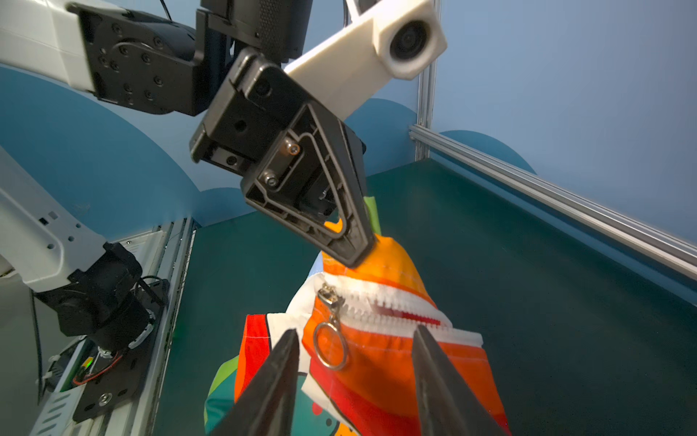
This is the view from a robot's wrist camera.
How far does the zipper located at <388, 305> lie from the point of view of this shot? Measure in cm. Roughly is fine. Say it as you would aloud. Ten centimetres
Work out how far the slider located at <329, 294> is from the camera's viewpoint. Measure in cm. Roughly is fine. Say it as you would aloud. Eleven centimetres
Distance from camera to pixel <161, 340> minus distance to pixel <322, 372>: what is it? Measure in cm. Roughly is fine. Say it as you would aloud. Twenty-eight centimetres
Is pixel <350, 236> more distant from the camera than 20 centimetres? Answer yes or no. No
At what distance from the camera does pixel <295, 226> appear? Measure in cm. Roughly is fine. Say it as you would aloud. Thirteen centimetres
